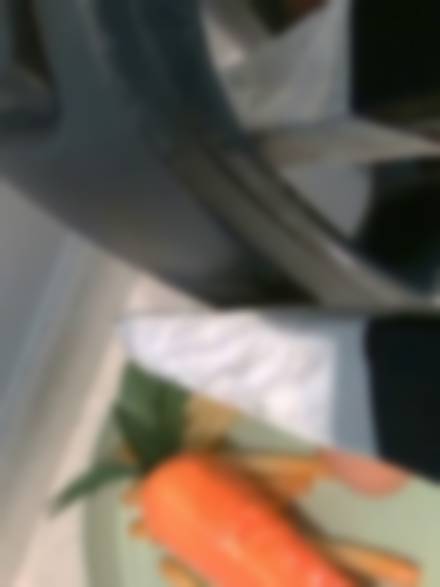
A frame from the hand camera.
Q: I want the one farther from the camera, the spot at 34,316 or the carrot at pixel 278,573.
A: the spot at 34,316
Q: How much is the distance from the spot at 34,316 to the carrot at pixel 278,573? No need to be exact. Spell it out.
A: eighteen centimetres
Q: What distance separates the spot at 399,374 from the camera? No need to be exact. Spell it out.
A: eight centimetres
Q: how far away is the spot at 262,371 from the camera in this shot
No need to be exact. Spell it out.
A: ten centimetres
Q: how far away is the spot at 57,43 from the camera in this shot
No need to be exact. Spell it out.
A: nine centimetres
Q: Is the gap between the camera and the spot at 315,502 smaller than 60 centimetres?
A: yes
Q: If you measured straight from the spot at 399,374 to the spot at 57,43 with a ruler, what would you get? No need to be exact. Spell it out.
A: six centimetres
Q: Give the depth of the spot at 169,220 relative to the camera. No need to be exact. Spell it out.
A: ten centimetres
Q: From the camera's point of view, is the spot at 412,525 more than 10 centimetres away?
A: yes
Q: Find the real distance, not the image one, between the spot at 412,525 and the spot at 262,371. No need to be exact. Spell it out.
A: nineteen centimetres
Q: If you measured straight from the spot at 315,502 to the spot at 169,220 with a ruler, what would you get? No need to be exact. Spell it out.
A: twenty-two centimetres
